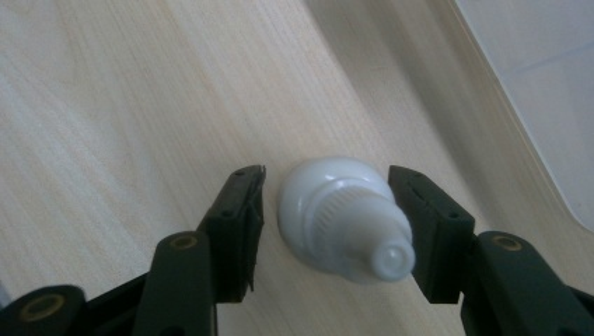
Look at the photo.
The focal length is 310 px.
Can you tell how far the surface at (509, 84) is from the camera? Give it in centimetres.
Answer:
13.1 centimeters
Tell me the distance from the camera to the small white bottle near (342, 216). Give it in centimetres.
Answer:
7.7 centimeters
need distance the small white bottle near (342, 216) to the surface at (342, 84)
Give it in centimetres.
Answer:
6.7 centimeters
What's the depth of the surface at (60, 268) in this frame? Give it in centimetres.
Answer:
11.8 centimeters
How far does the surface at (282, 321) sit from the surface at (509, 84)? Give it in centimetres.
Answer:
14.0 centimeters
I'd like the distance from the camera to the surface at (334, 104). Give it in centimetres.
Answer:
12.5 centimeters
